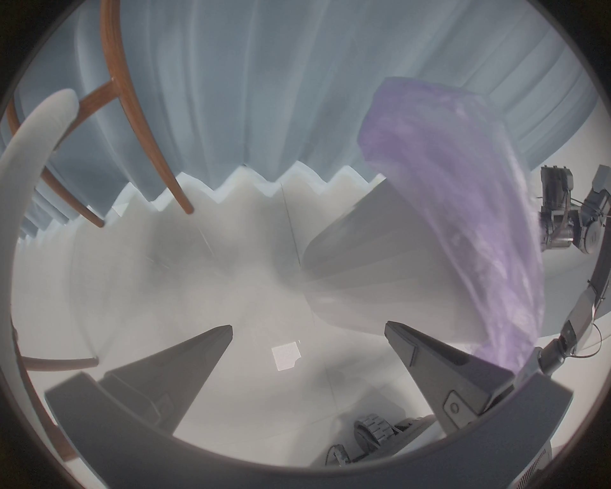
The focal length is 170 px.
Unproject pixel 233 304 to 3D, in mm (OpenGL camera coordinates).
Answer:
(-183, -152, -389)

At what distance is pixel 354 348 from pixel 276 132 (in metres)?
0.612

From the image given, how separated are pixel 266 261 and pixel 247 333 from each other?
0.648 ft

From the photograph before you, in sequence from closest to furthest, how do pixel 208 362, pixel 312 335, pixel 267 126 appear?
pixel 208 362, pixel 267 126, pixel 312 335

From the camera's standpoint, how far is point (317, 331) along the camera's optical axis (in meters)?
0.416

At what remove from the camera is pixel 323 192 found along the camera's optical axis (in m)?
0.608

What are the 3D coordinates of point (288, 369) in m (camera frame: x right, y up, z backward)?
(-0.043, -0.317, -0.361)

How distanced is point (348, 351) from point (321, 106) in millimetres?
677

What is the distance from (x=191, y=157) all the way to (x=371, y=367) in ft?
2.598

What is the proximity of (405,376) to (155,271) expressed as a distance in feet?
2.778

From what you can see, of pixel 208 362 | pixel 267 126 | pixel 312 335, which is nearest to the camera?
pixel 208 362

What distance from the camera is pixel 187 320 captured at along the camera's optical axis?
1.115ft

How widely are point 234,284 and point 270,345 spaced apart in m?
0.183

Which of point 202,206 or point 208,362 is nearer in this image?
point 208,362

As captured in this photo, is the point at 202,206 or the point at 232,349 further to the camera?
the point at 202,206

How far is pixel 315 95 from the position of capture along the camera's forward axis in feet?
1.023

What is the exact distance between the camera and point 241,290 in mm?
407

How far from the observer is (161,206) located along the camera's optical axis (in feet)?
1.375

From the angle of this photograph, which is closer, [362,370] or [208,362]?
[208,362]

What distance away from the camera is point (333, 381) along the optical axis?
0.370m

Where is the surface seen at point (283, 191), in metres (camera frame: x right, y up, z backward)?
(-0.077, 0.187, -0.560)

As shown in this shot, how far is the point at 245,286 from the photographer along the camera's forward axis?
414mm

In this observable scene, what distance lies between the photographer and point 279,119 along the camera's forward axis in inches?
12.43
